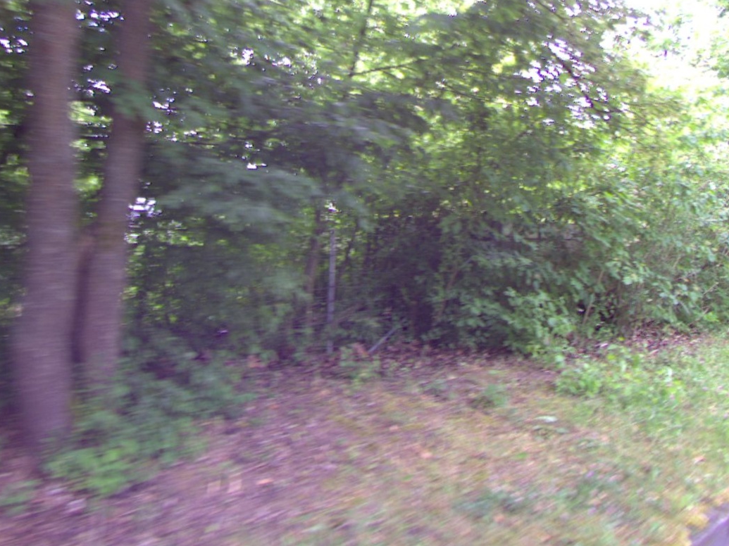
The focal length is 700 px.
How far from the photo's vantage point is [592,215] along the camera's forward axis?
6865 mm

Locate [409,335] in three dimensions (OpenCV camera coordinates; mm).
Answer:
(431, 591, 7173)

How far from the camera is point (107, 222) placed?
3289 mm

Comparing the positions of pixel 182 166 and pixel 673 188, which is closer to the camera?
pixel 182 166

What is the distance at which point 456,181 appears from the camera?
300 inches

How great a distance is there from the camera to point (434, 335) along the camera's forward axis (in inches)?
269

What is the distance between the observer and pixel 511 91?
6.11 meters

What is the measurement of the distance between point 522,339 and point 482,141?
181 centimetres

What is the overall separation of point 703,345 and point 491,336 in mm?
2129

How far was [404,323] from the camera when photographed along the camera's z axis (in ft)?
23.7

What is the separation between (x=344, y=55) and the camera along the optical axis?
3.37 meters

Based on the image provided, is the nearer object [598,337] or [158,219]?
[158,219]

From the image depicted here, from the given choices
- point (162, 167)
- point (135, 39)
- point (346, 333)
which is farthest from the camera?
point (346, 333)

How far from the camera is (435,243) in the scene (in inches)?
296

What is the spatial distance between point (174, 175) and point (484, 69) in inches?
128

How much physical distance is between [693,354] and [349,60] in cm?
500

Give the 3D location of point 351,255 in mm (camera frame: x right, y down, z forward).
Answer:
(-171, -200, 8220)

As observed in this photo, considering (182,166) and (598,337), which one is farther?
(598,337)

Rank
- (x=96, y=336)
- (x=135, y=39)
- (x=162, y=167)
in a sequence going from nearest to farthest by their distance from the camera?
(x=135, y=39)
(x=162, y=167)
(x=96, y=336)

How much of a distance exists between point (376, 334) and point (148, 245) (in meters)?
3.94

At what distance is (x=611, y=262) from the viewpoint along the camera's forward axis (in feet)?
22.6

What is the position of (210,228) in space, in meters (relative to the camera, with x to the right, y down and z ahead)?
(-1.38, -0.38, 6.16)

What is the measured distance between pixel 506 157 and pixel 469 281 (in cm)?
124
